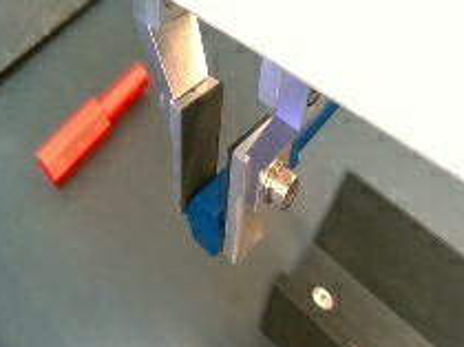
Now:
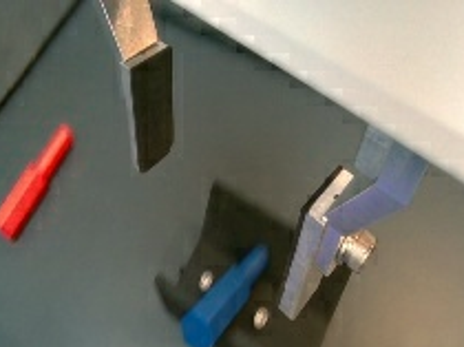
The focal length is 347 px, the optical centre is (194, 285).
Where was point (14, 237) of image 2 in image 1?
[60, 184]
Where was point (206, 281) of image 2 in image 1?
[322, 299]
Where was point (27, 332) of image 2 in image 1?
[64, 309]
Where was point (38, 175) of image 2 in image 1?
[103, 113]
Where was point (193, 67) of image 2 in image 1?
hidden
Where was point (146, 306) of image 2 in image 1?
[231, 313]
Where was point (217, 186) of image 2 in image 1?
[354, 175]
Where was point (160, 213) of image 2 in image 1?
hidden
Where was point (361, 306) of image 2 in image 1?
out of view
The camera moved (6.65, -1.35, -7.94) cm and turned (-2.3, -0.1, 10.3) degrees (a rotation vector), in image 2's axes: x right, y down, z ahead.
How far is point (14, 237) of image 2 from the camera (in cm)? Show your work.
Match in image 1: (60, 184)
Lens distortion: small, but non-square pixels can throw off triangulation
Depth by eye ~ 33.1 cm
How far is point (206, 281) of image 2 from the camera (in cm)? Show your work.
Match in image 1: (322, 299)
Lens distortion: small
With the camera's turn undone = (322, 299) rotated by (2.3, 0.1, -10.3) degrees = (322, 262)
Shift in x = 322 - 206 = 116 px
Pixels from centre = 322 - 194 = 128 px
Depth = (focal length * move right - pixels from centre * move ahead) / shift = (347 * 6.65 - 128 * (-7.94)) / 116 = (2307.55 - (-1016.32)) / 116 = 3323.87 / 116 = 28.7 cm
